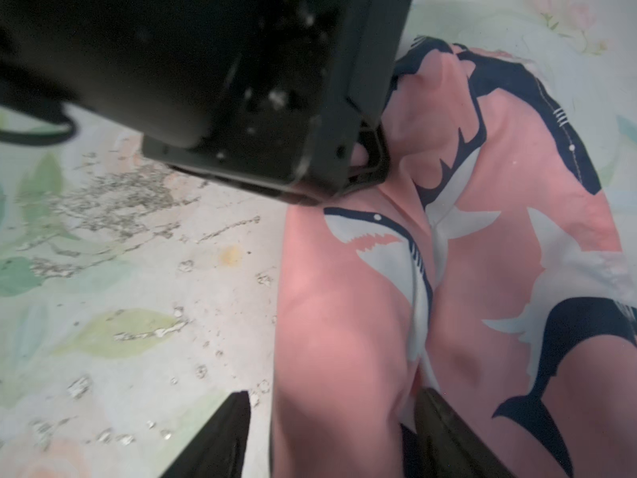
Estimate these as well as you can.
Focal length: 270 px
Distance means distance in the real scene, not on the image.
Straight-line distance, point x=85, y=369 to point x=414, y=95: 225 millimeters.
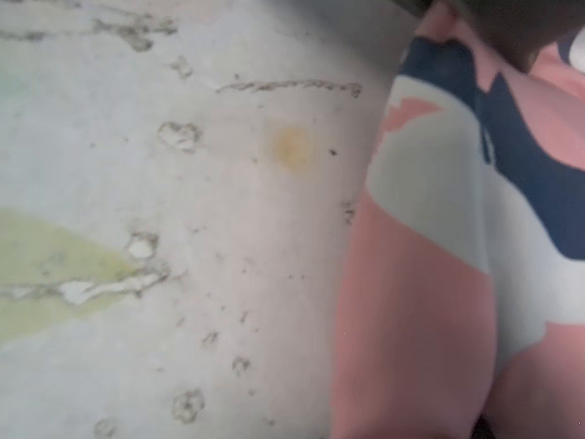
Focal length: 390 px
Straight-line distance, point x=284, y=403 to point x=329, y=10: 105 millimeters.
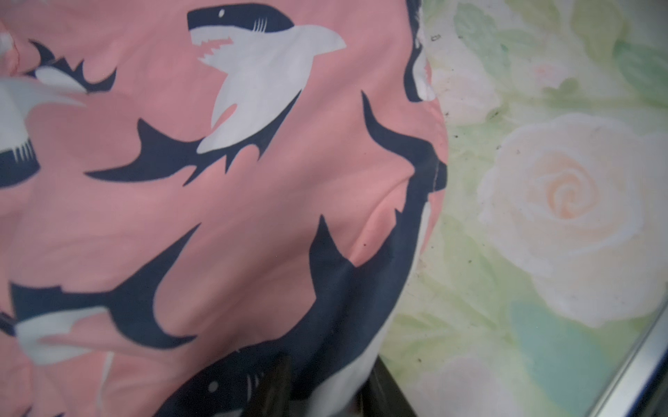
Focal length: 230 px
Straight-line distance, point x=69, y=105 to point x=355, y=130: 177 millimeters.
